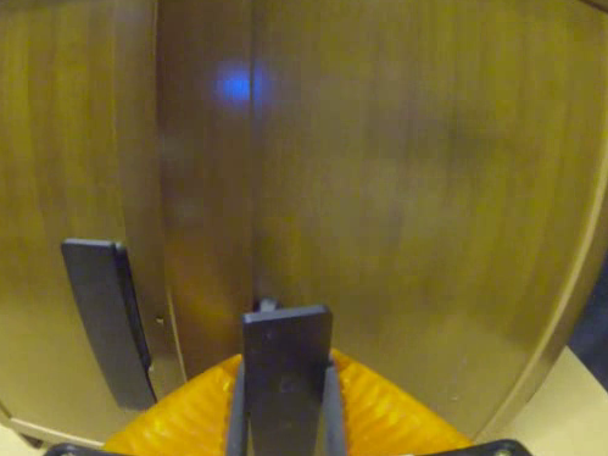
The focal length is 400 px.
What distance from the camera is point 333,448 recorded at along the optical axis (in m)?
0.09

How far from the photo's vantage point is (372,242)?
16.0cm

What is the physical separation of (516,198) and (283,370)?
13.2 cm

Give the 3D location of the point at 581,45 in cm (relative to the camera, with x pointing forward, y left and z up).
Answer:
(13.1, -13.4, 9.3)

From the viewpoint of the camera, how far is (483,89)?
0.14 meters

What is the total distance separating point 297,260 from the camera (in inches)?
6.17

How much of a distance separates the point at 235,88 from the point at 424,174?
8.2 cm

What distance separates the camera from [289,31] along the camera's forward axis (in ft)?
0.38

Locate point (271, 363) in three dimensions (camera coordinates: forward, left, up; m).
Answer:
(0.134, 0.011, -0.056)

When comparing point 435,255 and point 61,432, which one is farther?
point 61,432

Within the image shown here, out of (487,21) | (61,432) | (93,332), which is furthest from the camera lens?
(61,432)

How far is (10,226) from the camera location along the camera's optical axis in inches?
5.54

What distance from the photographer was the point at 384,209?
153mm

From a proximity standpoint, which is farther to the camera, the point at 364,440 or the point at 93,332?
the point at 93,332

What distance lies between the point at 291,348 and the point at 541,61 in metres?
0.17

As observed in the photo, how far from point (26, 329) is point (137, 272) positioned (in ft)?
0.33

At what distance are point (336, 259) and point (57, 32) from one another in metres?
0.15

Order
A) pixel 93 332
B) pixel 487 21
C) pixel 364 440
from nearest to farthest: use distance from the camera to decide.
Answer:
pixel 364 440 < pixel 487 21 < pixel 93 332

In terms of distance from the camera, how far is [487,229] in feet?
0.55

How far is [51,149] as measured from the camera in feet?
0.41

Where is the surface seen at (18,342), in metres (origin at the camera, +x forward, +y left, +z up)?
(0.177, 0.165, -0.081)

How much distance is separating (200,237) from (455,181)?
104 millimetres

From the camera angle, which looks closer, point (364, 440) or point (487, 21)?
point (364, 440)
